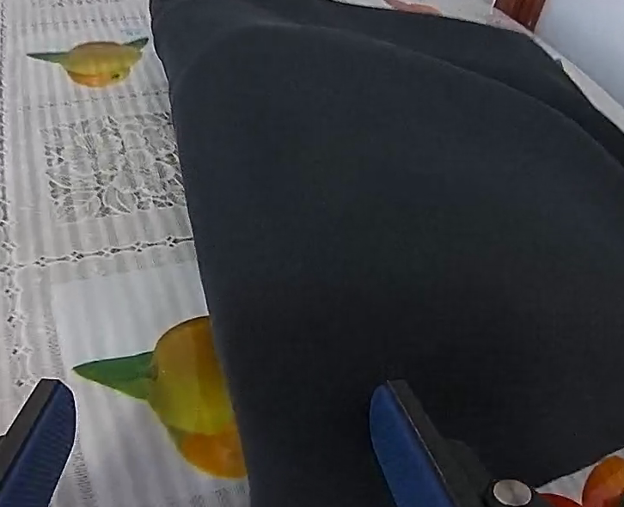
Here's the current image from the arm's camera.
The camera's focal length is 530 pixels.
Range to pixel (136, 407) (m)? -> around 0.163 m
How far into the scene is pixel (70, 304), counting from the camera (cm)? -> around 18.4 cm
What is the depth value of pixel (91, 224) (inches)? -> around 8.5 in
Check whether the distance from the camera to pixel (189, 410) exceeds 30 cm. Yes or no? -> no
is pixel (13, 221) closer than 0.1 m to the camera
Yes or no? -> no
